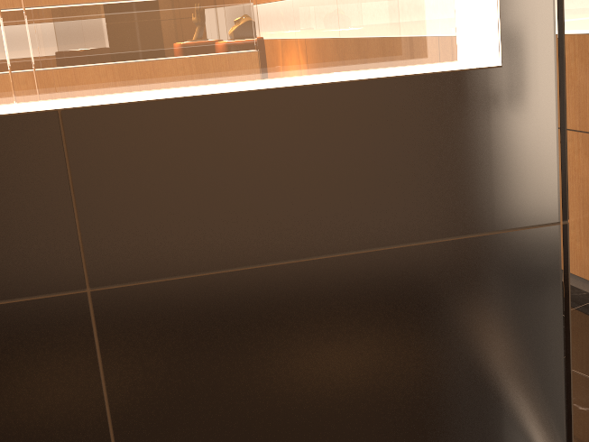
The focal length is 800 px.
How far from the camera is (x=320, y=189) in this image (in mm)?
2380

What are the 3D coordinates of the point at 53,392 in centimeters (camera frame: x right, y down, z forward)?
(-70, 50, 241)

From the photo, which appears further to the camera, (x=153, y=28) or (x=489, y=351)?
(x=489, y=351)

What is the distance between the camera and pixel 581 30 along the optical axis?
225cm

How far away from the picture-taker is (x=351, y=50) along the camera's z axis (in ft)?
7.55

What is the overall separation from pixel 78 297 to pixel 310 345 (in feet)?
2.29

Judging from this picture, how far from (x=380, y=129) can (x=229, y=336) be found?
2.52ft

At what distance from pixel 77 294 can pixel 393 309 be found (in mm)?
943

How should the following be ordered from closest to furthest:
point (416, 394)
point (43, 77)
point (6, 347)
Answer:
1. point (43, 77)
2. point (6, 347)
3. point (416, 394)

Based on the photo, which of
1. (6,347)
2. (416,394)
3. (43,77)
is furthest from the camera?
(416,394)

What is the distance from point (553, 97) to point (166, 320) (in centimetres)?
136

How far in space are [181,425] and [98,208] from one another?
712 mm

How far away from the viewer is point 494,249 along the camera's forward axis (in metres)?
2.50

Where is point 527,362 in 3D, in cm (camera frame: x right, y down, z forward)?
(77, 47, 261)

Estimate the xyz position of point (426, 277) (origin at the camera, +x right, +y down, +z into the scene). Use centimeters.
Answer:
(41, 18, 249)

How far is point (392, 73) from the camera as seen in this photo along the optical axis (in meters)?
2.34

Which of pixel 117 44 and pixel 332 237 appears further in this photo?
pixel 332 237

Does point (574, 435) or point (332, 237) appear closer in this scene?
point (332, 237)

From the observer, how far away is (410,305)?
251 cm

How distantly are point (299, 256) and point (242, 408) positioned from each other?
1.66ft

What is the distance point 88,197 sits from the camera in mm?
2290

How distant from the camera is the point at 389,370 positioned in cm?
255

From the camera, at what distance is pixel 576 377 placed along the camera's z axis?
2570mm
